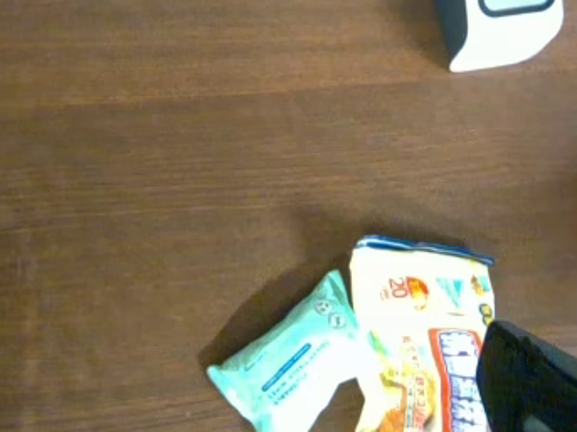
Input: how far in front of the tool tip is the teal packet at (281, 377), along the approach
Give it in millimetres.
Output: 228
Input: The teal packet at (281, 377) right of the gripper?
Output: yes
